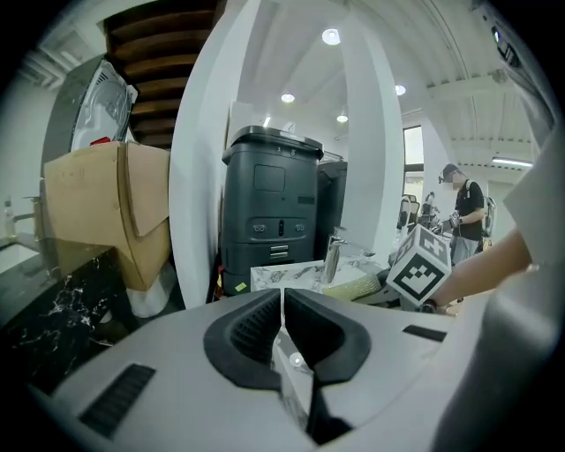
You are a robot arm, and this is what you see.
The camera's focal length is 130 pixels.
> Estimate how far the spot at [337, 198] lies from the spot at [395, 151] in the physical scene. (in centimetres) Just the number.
53.5
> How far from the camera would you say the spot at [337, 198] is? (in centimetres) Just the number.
100.3
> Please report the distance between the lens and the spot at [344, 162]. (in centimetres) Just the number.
92.5
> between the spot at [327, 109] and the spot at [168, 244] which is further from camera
spot at [327, 109]
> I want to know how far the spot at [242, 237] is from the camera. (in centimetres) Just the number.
67.0
